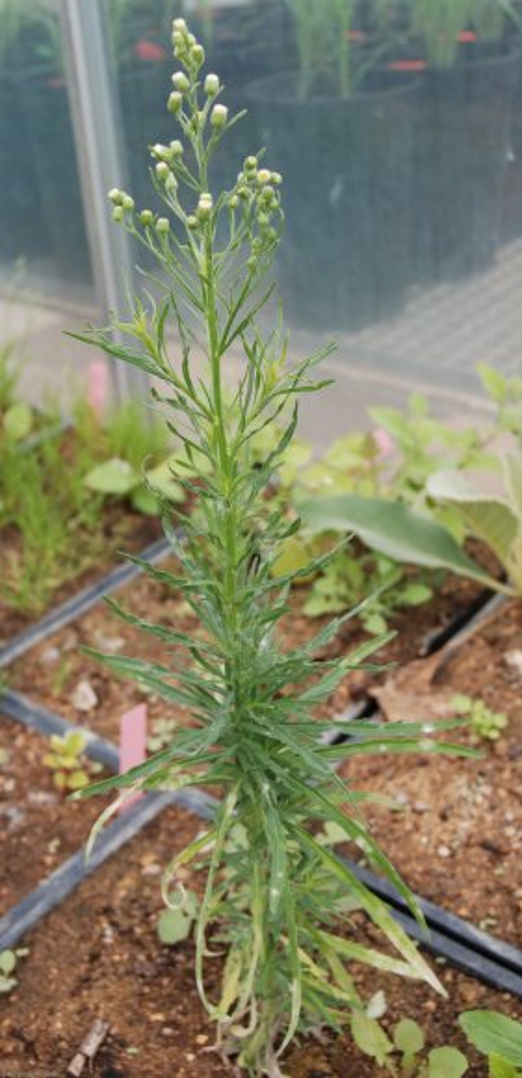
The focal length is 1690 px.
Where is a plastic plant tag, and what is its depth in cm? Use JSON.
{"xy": [132, 744], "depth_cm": 91.0}
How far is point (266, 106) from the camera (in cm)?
110.9
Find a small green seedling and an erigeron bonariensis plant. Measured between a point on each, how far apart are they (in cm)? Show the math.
Small green seedling: at (365, 584), depth: about 108.4 cm
Erigeron bonariensis plant: at (244, 616), depth: about 76.4 cm
Gap across the image: about 7.5 cm
Depth gap = 108.4 - 76.4 = 32.0 cm
Total distance = sqrt(gap across the image^2 + depth gap^2) = sqrt(7.5^2 + 32.0^2) = 32.9 cm
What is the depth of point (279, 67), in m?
1.09
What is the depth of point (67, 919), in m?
0.90
